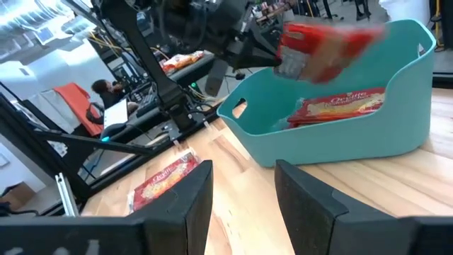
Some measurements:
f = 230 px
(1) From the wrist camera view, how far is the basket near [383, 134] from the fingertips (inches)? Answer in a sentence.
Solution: The gap is 9.4 inches.
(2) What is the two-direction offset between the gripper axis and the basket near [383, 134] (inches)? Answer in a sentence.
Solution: It's 7.0 inches to the right and 1.8 inches down.
